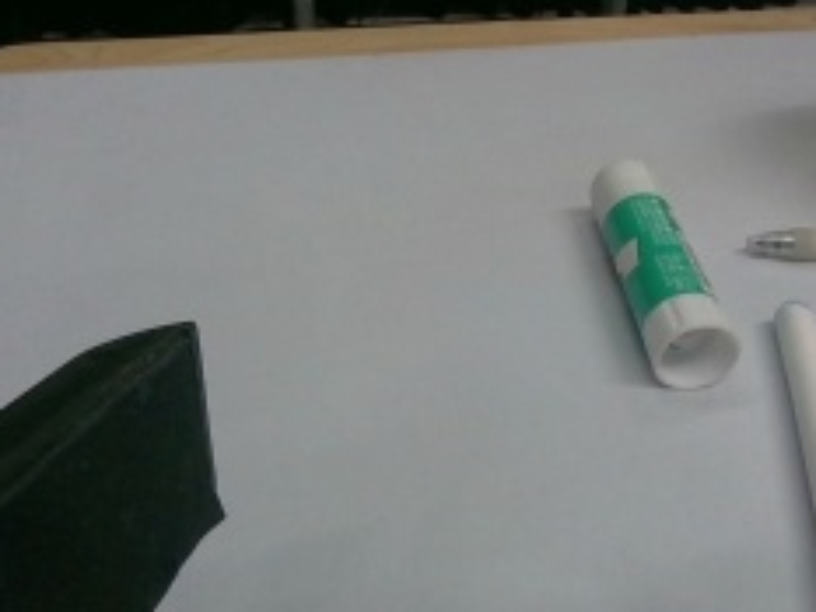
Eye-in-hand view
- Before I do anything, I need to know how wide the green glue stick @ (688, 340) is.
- 2.2 centimeters
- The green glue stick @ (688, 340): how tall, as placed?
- 2.5 centimeters
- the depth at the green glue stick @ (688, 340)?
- 21.5 centimeters
